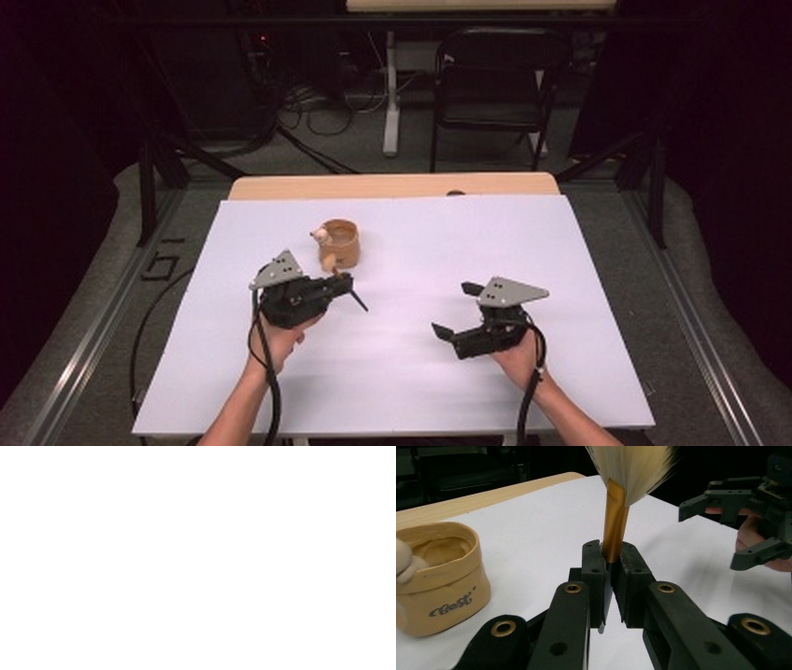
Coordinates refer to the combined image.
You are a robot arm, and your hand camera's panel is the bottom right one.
Prompt: Need the closer of the brush near (615, 524) and the tan soft cup near (440, 573) to the camera.
A) the brush
B) the tan soft cup
Response: A)

Prompt: distance the brush near (615, 524) and the tan soft cup near (440, 573)
A) 14.7 cm
B) 26.5 cm
Response: A)

Prompt: distance camera the point at (481, 511)
A) 64.1 cm
B) 35.3 cm
C) 19.4 cm
Response: B)

Prompt: Could you estimate how far the point at (713, 494) is from the camera?
A) 18.0 cm
B) 25.3 cm
Response: B)

Prompt: How far off is the point at (429, 610) from whoever took this picture?
A) 16.5 cm
B) 10.3 cm
Response: A)

Prompt: Does the point at (401, 565) sit beyond the 19 cm mark from the camera?
A) No
B) Yes
Response: A)

